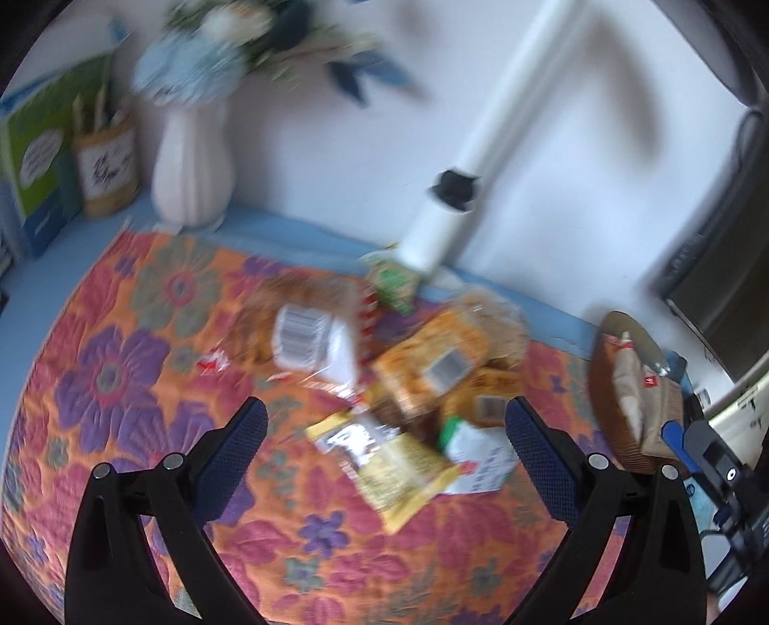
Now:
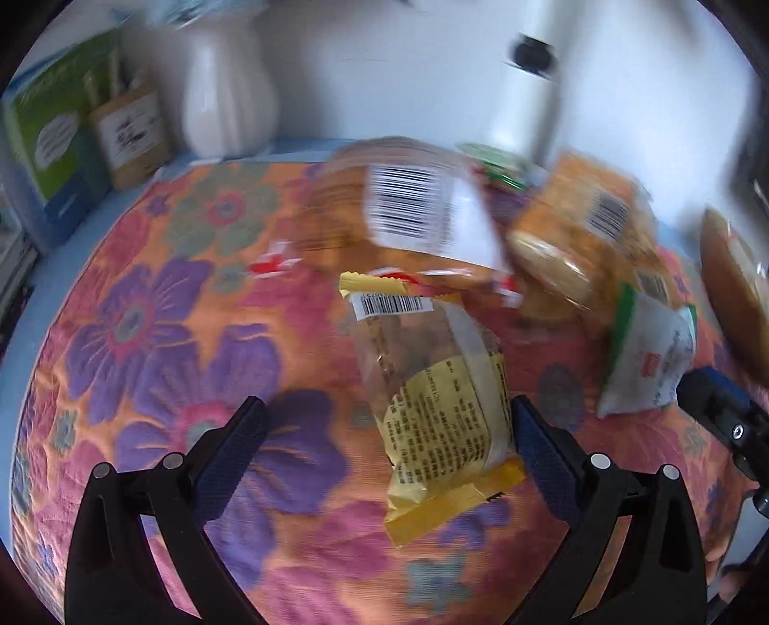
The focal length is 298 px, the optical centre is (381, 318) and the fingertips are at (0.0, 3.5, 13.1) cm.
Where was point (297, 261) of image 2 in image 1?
[226, 365]
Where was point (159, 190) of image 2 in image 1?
[126, 246]
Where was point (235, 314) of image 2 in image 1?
[186, 391]
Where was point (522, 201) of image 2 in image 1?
[401, 325]
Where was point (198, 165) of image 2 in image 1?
[159, 230]
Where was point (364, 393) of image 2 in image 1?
[267, 457]
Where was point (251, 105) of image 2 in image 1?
[209, 181]
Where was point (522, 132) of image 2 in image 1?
[428, 251]
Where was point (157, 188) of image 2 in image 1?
[124, 241]
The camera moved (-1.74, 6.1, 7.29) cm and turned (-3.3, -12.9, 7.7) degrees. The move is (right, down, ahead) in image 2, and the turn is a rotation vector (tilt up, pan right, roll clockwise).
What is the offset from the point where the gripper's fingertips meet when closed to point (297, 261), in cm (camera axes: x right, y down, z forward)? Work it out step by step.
Same point in image 1: (226, 365)
Lens distortion: too large to triangulate
Depth: about 13.9 cm
Right of the camera: about -4.1 cm
Down from the camera: about -2.7 cm
From the fingertips = (right, down, depth) - fingertips = (-4.1, -2.7, 13.9) - (0.0, 3.5, 13.1) = (-4.1, -6.2, 0.8) cm
Would the fingertips close on that exact spot? no
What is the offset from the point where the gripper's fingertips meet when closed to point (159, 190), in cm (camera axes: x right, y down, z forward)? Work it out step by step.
Same point in image 1: (126, 246)
Lens distortion: too large to triangulate
Depth: about 19.7 cm
Right of the camera: about -20.4 cm
Down from the camera: about -11.7 cm
From the fingertips = (right, down, depth) - fingertips = (-20.4, -11.7, 19.7) - (0.0, 3.5, 13.1) = (-20.4, -15.2, 6.6) cm
Would the fingertips close on that exact spot? no
